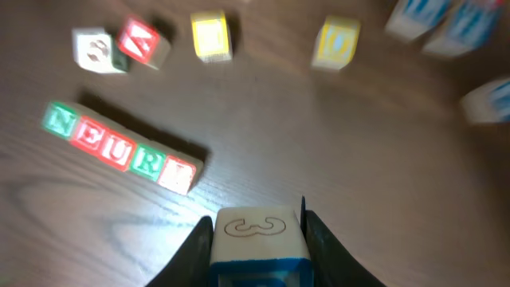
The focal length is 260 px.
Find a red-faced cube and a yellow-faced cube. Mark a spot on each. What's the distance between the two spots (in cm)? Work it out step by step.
Red-faced cube: at (91, 131), depth ~ 24.1 cm
Yellow-faced cube: at (337, 38), depth ~ 22.2 cm
Difference in the image plane ~ 23.8 cm
Depth difference = 24.1 - 22.2 = 1.9 cm
Straight-line distance = sqrt(difference in the image plane**2 + depth difference**2) = sqrt(23.8**2 + 1.9**2) = 23.9 cm
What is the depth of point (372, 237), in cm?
26.5
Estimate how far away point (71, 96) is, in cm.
27.0
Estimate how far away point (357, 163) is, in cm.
26.0
